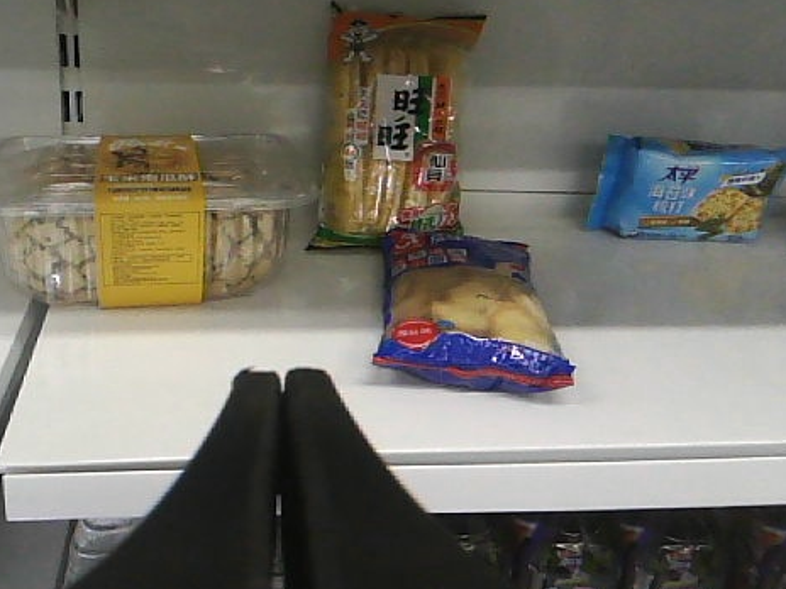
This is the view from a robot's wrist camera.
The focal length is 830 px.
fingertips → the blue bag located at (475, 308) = 444 millimetres
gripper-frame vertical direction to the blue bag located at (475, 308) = down
